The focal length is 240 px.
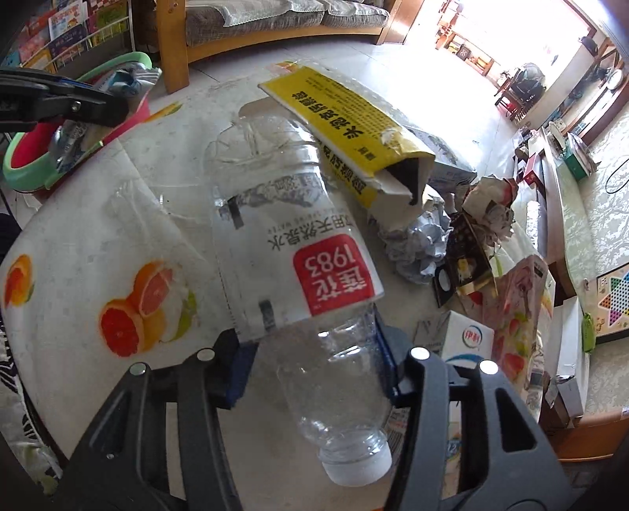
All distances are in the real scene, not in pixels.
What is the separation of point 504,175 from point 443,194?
1537mm

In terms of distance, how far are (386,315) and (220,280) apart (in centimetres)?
11.6

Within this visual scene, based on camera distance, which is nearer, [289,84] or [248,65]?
[289,84]

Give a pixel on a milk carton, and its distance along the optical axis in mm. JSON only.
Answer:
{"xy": [468, 342], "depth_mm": 125}

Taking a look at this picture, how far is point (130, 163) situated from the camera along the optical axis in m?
0.162

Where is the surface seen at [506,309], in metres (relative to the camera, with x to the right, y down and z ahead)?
(0.153, 0.050, 0.140)

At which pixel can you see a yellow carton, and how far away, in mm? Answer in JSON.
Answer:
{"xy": [346, 118], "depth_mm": 103}

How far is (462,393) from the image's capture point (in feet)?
0.198

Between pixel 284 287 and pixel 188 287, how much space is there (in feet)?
0.315

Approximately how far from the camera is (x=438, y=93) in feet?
4.584

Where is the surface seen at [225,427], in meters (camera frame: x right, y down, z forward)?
(-0.053, 0.110, 0.109)

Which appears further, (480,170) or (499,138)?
(499,138)

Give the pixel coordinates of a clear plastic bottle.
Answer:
(299, 244)

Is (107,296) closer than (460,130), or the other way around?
(107,296)

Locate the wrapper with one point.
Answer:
(134,79)

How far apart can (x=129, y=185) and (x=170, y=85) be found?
1.029m

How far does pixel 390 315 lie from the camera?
0.531ft

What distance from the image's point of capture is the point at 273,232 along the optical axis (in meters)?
0.080

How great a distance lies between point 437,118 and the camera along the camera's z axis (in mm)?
1185

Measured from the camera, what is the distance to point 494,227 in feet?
0.570

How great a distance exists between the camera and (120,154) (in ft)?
0.531
